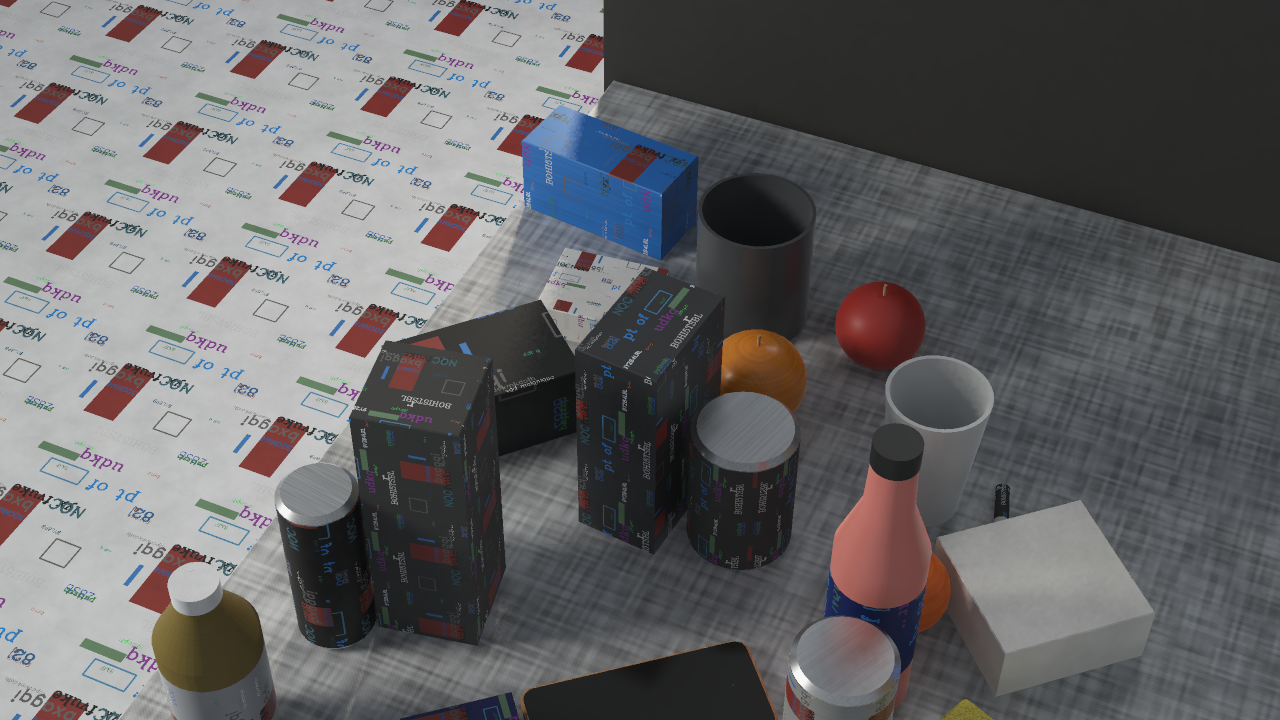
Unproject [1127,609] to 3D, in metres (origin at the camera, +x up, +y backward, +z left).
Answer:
(-0.163, -1.239, -0.319)

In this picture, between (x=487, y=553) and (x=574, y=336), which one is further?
(x=574, y=336)

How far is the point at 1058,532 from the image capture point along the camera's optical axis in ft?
4.219

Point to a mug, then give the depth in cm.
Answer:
(757, 272), 142.2 cm

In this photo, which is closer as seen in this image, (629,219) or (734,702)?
(734,702)

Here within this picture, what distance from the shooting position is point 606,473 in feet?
4.258

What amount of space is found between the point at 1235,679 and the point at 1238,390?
0.910 feet

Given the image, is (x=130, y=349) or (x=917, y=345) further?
(x=130, y=349)

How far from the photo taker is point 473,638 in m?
1.267

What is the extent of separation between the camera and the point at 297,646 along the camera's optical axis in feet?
4.170

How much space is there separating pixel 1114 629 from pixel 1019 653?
0.069 m

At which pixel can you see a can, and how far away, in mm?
(326, 554), 1197 mm

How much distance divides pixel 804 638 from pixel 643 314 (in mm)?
252

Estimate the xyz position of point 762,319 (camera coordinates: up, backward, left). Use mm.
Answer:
(31, -1456, -94)

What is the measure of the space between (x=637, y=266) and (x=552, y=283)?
0.070 metres

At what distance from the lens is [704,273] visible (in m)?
1.453

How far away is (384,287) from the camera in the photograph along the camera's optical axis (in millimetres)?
2843

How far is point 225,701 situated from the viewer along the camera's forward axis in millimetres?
1140

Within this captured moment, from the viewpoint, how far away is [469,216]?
2962 millimetres
